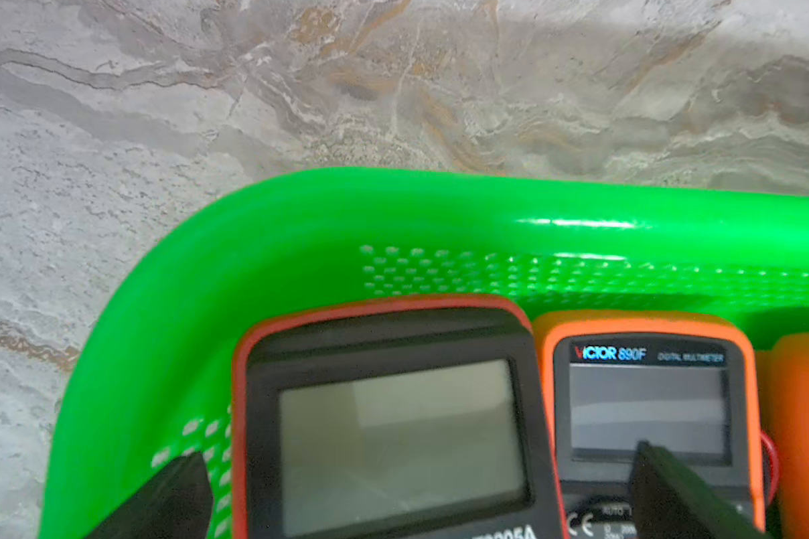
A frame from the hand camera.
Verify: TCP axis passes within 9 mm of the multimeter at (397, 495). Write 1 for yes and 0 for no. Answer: 0
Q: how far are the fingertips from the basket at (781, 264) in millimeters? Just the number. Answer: 114
